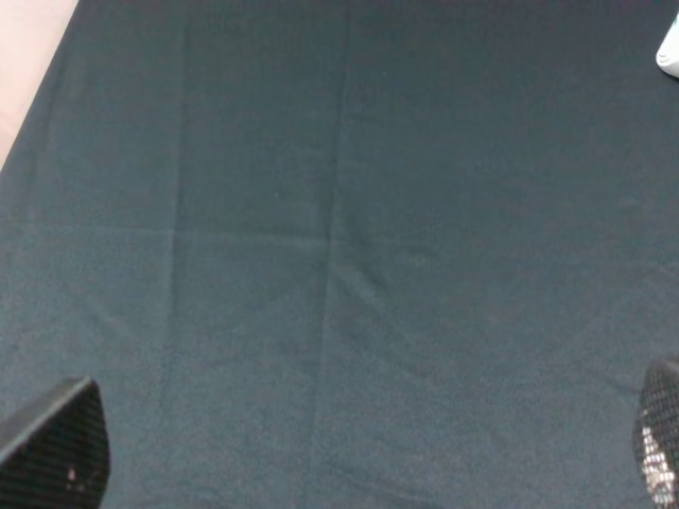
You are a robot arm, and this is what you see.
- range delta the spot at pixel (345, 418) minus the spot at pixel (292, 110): -4.9 inches
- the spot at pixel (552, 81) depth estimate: 20.0 inches
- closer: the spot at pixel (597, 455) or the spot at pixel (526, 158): The spot at pixel (597, 455)
